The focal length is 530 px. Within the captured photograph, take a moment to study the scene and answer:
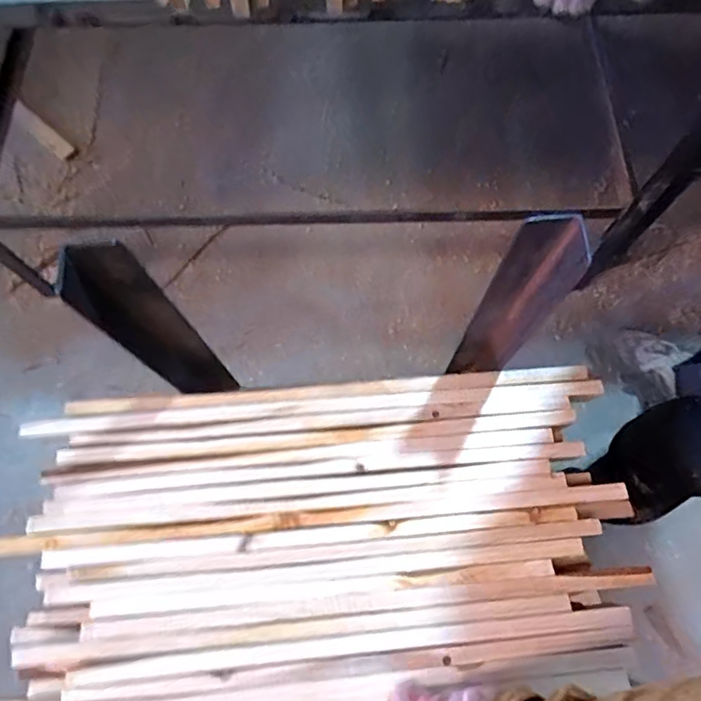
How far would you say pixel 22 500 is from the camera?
1036mm

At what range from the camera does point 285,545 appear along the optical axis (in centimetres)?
49.1

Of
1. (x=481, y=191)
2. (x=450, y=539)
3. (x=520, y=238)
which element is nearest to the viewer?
(x=520, y=238)

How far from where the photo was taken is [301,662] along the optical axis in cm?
45.7

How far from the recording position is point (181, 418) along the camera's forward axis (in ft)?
1.739

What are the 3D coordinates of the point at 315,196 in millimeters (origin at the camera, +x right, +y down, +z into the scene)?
(-83, -370, 1265)

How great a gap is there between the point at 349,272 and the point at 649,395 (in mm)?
693

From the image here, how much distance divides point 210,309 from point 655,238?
103.5 centimetres

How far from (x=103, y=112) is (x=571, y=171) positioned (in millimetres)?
1167

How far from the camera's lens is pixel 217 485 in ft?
1.670

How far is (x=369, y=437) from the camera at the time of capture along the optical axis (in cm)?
52.5

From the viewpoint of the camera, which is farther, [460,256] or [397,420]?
[460,256]

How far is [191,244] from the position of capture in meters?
1.228

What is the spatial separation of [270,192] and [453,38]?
0.615 meters

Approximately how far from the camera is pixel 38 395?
3.798 ft

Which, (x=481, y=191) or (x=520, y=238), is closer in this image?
(x=520, y=238)

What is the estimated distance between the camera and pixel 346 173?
1326mm

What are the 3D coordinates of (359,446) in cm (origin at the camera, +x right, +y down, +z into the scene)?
(0.9, 9.4, 52.2)

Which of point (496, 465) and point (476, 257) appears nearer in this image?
point (496, 465)

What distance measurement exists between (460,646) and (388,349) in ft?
2.532

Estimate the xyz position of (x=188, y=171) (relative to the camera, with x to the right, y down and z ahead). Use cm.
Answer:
(-41.3, -45.7, 135.2)

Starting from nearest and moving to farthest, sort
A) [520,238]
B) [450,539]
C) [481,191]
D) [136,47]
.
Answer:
1. [520,238]
2. [450,539]
3. [136,47]
4. [481,191]

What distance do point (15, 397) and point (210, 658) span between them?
3.042 feet
